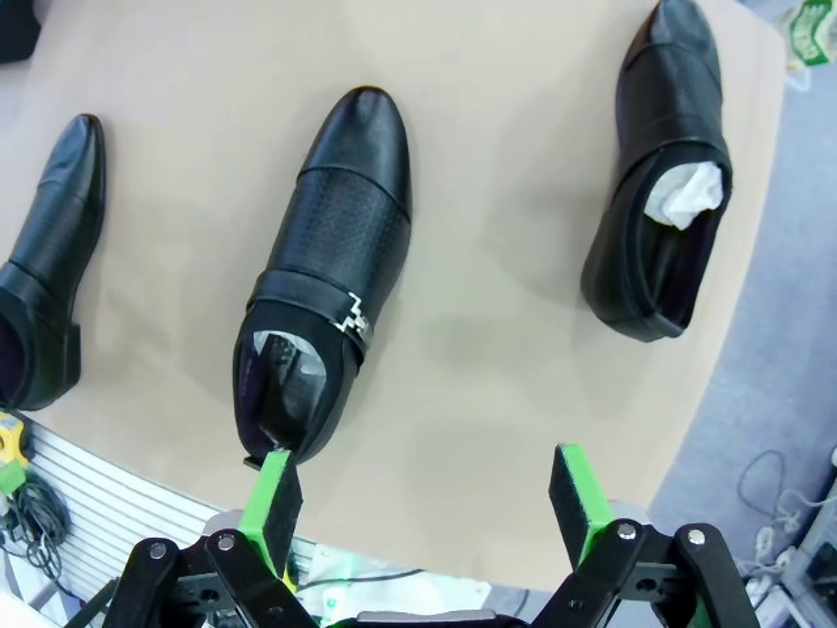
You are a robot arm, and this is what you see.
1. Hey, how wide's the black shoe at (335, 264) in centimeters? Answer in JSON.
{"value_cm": 8.3}
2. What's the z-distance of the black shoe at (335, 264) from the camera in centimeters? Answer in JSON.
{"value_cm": 29.0}
